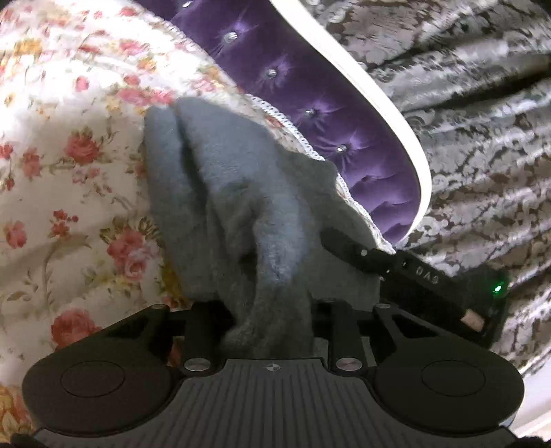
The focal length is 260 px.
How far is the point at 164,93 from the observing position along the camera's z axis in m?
0.184

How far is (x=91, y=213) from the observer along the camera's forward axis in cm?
10.2

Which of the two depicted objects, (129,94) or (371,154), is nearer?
(129,94)

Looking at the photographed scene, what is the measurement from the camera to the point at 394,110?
42.0 centimetres

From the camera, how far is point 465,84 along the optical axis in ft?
1.105

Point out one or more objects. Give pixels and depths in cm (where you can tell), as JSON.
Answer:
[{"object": "small grey fleecy garment", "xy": [234, 193]}, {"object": "grey patterned curtain", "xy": [482, 155], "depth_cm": 45.4}, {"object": "floral bed cover", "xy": [69, 172], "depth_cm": 9.8}]

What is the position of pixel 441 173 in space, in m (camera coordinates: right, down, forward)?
(0.431, -0.145, 0.540)

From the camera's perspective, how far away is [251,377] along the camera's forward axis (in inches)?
2.23

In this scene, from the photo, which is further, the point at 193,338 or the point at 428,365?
the point at 193,338

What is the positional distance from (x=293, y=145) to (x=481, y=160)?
50.8 cm

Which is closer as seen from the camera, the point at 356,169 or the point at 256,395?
the point at 256,395

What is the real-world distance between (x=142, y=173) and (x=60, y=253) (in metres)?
0.071

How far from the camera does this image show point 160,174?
0.435ft

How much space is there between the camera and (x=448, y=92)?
36.4cm

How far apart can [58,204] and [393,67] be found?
509 millimetres

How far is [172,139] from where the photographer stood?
14.5 cm

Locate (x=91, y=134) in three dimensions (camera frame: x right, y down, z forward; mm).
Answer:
(-107, -56, 116)

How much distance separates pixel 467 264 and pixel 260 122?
810 mm
